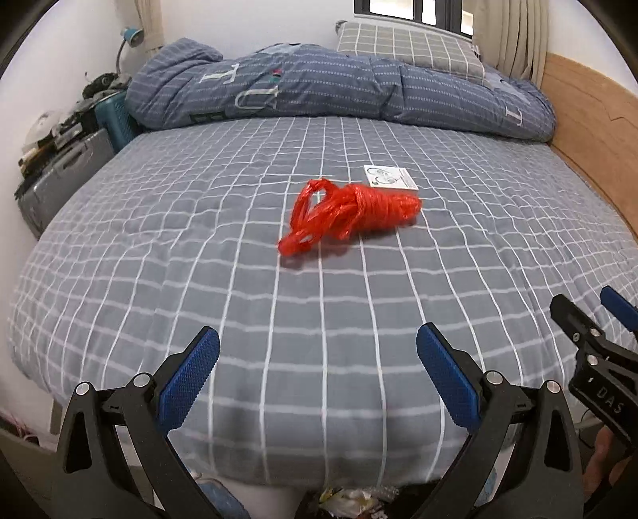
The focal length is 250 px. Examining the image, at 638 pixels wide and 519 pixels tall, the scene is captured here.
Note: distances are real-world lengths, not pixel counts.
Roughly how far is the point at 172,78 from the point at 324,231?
95.8cm

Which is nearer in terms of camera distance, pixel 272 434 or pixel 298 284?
pixel 272 434

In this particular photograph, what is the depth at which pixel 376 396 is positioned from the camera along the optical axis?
0.548ft

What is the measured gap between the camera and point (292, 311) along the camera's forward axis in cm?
22.7

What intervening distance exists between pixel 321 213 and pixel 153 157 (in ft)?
2.07

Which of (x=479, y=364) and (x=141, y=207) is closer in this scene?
(x=479, y=364)

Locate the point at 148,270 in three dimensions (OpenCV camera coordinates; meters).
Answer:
(-0.213, 0.009, 0.257)

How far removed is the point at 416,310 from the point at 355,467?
0.15m

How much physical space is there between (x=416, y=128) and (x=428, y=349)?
782 millimetres

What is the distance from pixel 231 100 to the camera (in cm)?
65.3

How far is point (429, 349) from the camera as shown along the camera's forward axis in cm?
9.5

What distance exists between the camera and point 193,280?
24.3cm

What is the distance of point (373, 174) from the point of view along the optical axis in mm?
326

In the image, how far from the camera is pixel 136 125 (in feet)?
2.40

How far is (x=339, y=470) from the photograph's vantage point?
0.14 metres

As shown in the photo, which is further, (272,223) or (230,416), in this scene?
(272,223)

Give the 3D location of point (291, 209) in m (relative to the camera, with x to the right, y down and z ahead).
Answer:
(-0.034, -0.073, 0.332)
